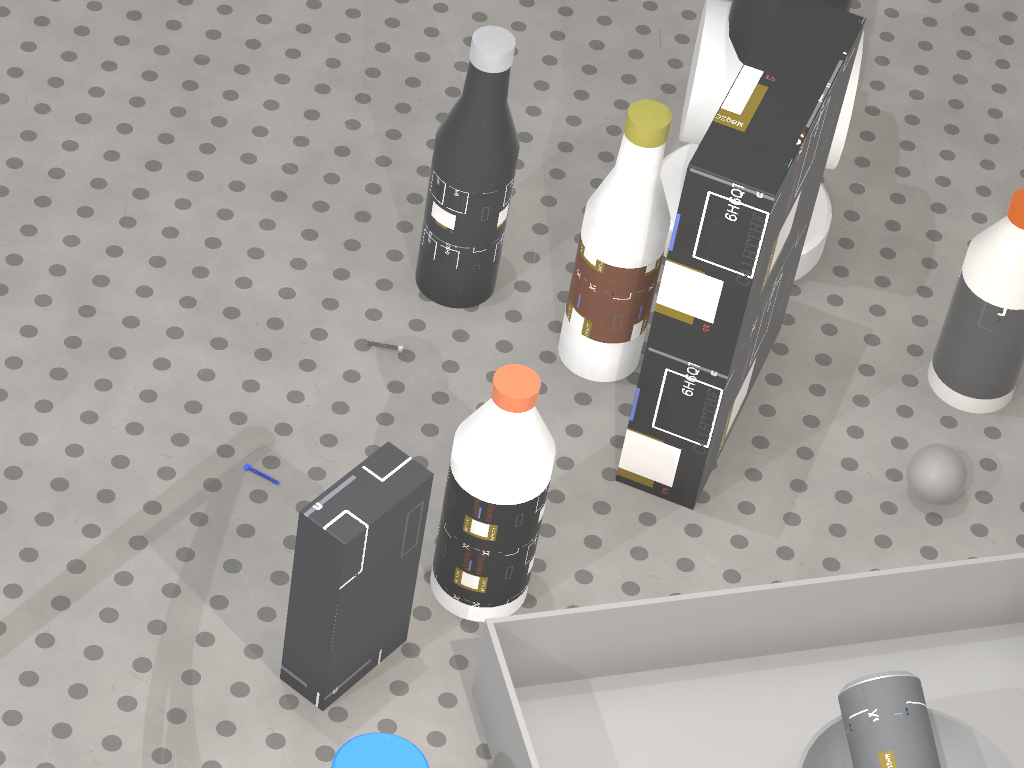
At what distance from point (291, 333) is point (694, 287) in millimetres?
347

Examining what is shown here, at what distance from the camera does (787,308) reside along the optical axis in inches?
87.63

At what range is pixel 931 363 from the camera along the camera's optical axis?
218.7 cm

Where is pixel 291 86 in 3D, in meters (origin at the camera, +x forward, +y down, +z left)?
(2.327, -0.233, 0.172)

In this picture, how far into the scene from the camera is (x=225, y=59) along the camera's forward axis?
7.673ft

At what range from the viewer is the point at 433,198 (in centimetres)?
212.3

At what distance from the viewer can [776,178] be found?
6.133ft

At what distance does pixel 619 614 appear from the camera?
6.271 feet

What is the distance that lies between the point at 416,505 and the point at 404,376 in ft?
0.955

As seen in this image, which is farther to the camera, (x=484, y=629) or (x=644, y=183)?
(x=644, y=183)

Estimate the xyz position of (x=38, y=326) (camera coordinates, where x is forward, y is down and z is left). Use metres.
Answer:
(2.114, -0.041, 0.336)

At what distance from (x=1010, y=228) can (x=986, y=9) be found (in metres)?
0.482

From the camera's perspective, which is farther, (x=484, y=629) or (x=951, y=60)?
(x=951, y=60)

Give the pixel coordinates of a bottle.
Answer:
(619, 254)

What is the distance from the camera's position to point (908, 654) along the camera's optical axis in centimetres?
200.4

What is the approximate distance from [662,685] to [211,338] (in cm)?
42.5

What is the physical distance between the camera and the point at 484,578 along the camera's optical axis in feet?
6.390

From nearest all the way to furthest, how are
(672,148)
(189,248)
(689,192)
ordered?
(689,192) → (189,248) → (672,148)
